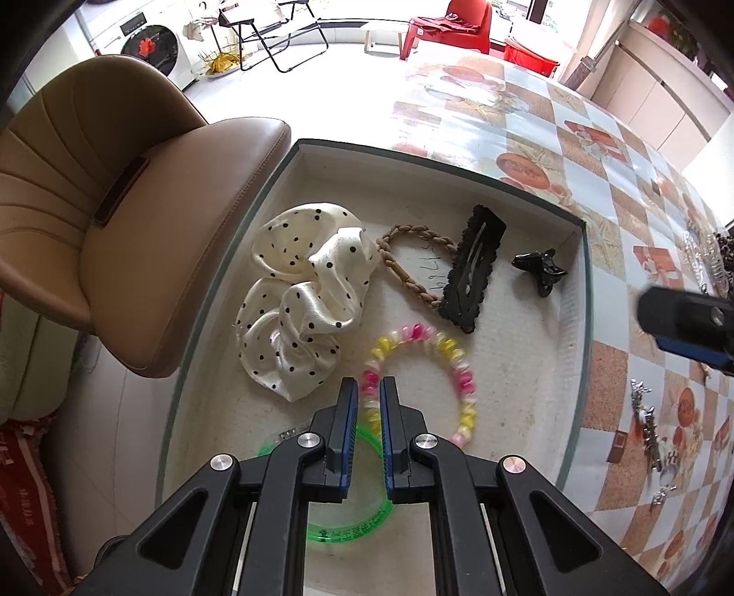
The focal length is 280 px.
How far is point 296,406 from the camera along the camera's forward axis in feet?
0.48

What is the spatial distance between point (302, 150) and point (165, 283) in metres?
0.28

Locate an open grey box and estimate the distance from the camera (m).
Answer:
(436, 182), 0.167 m

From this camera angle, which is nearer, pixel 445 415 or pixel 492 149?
pixel 445 415

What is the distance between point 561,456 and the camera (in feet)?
0.37

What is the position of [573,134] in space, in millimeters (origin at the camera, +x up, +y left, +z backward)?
(213, -241, -219)

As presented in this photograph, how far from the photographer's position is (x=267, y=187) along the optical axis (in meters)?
0.16

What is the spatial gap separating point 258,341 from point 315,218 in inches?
2.72

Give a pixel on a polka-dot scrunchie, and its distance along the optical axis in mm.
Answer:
(303, 293), 115 mm

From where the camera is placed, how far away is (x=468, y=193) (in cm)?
16.6

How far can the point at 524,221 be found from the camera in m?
0.17

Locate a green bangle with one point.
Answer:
(358, 527)

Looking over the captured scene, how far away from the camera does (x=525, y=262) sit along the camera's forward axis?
157mm

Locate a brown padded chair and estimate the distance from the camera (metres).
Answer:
(137,229), 0.335 metres

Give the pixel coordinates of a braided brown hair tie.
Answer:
(413, 271)

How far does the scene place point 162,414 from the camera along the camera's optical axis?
678 millimetres

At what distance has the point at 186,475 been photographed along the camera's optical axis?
4.91 inches

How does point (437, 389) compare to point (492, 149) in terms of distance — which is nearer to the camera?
point (437, 389)

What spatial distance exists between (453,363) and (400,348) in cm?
3.0

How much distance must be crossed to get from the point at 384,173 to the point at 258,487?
7.19 inches

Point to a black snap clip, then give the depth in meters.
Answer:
[472,268], 0.158 meters

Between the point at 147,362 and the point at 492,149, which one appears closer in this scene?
the point at 492,149

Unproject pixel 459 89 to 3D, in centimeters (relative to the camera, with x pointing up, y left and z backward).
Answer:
(25.4, -10.1, -23.4)
